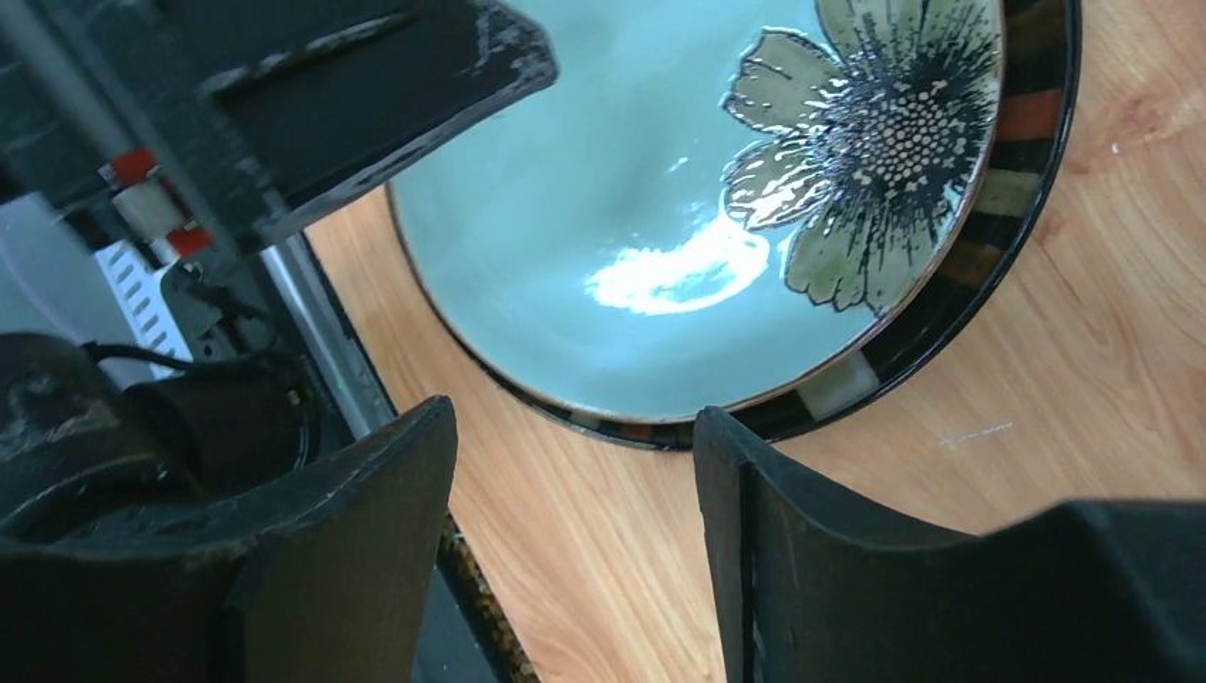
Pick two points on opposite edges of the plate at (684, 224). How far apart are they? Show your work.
Physical size ≈ 18.7 cm
Opposite edges: (398, 212), (967, 212)
Size in the image = 967 - 398 = 569 px
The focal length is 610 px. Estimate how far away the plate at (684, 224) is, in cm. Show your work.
Depth = focal length * physical size / size in the image = 610 * 18.7 / 569 = 20.0 cm
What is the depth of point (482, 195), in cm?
23.0
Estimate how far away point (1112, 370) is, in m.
0.179
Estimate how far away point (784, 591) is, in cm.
7.5
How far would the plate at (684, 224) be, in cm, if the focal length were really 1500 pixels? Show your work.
Depth = focal length * physical size / size in the image = 1500 * 18.7 / 569 = 49.3 cm
